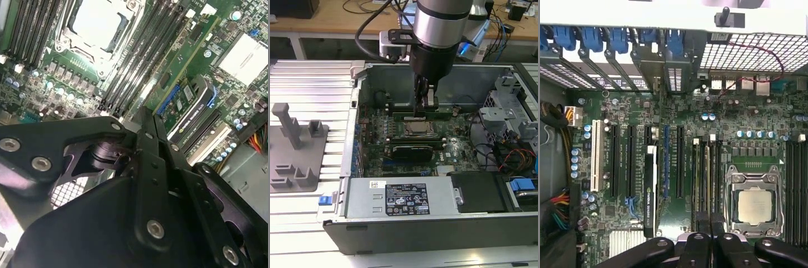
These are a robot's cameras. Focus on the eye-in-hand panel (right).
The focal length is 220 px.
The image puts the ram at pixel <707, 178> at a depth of 28.3 cm.
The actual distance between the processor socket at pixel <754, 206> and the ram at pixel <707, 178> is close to 7.0 cm.
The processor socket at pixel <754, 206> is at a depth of 28.1 cm.
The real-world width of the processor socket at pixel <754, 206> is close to 7.3 cm.
